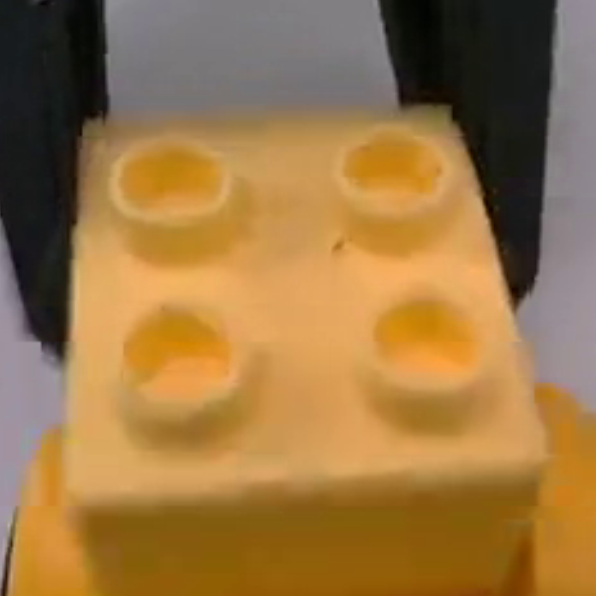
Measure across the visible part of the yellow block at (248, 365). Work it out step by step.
Real span ~ 3.1 cm
Opposite edges: (67, 374), (521, 353)
Span in the image = sqrt((521 - 67)**2 + (374 - 353)**2) = 454 px
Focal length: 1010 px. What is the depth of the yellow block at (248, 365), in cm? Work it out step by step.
Depth = focal length * real span / span in the image = 1010 * 3.1 / 454 = 6.9 cm
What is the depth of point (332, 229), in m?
0.075
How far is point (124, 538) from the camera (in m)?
0.066
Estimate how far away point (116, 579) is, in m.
0.071
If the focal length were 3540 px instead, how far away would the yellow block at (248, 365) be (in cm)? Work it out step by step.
Depth = focal length * real span / span in the image = 3540 * 3.1 / 454 = 24.2 cm
